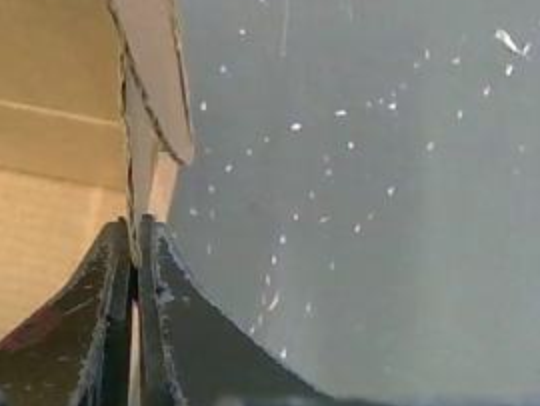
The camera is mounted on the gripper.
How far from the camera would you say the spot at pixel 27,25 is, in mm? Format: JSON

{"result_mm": 152}

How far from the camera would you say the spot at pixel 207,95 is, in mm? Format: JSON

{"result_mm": 257}

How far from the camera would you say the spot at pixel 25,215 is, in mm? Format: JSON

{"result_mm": 230}

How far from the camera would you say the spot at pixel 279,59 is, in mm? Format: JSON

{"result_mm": 264}

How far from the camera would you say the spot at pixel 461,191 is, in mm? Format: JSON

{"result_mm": 263}

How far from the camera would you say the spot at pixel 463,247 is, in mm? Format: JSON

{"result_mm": 259}

